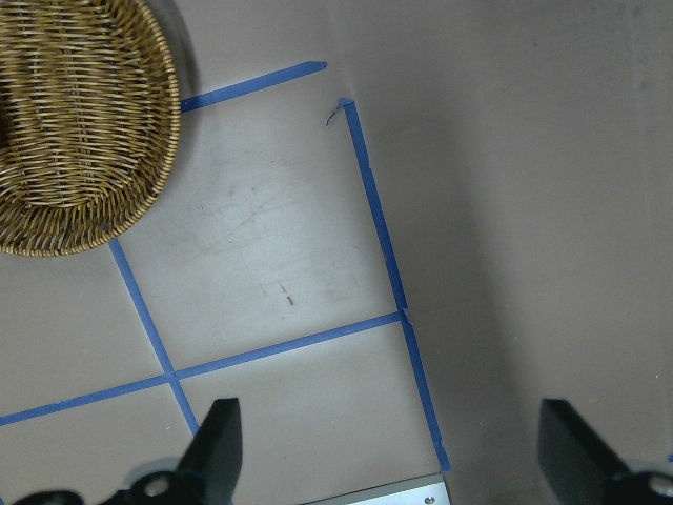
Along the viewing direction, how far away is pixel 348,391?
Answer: Pixel 348,391 sits about 505 millimetres away.
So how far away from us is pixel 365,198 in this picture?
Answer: I'd say 441 millimetres.
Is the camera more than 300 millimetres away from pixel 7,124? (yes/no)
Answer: Yes
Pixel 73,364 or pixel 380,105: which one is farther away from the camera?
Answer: My answer is pixel 73,364.
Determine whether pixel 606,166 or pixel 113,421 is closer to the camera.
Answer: Closer: pixel 606,166
